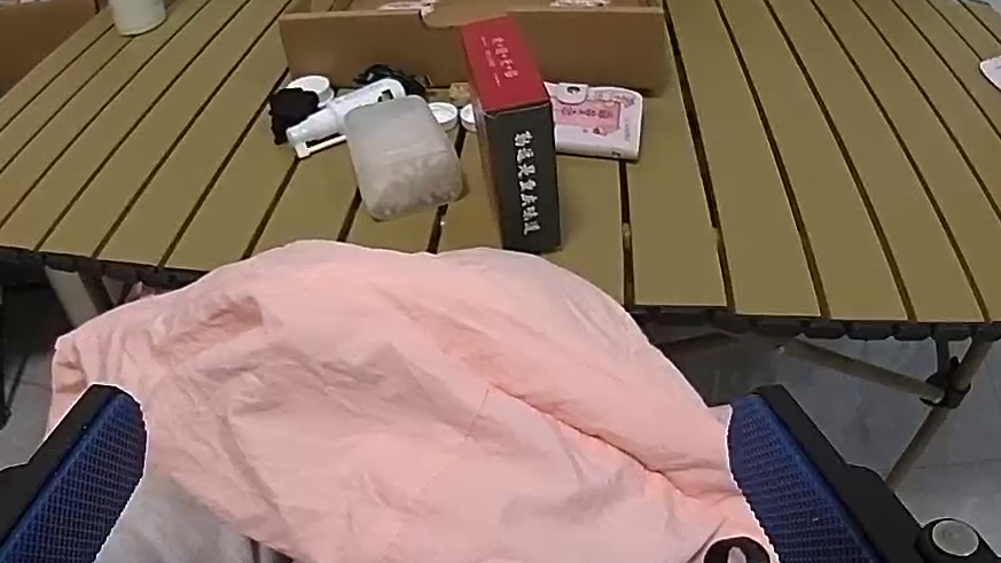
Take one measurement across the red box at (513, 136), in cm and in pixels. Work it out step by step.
Real size ~ 3.7 cm
Edge pixels: (485, 143), (554, 128)
Size in pixels = sqrt((554 - 485)**2 + (143 - 128)**2) = 71 px
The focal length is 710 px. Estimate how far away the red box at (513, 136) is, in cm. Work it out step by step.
Distance = focal length * real size / size in pixels = 710 * 3.7 / 71 = 37.0 cm
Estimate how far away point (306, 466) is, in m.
0.245
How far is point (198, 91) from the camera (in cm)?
62.4
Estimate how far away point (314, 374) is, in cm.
25.5
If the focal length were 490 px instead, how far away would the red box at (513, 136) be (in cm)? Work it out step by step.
Distance = focal length * real size / size in pixels = 490 * 3.7 / 71 = 25.5 cm
